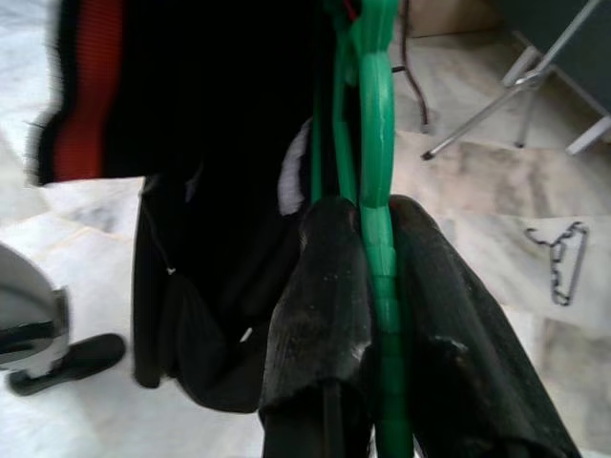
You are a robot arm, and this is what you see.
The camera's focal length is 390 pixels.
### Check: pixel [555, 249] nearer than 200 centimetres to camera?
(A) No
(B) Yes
B

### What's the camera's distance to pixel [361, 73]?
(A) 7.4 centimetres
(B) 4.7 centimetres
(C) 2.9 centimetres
A

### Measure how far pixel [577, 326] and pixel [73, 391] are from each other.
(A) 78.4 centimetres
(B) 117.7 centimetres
B

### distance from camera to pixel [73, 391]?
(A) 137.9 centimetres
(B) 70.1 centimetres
B

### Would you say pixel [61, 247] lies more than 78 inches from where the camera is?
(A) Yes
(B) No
B

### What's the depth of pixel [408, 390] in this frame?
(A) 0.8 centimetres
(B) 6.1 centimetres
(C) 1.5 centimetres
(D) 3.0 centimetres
B

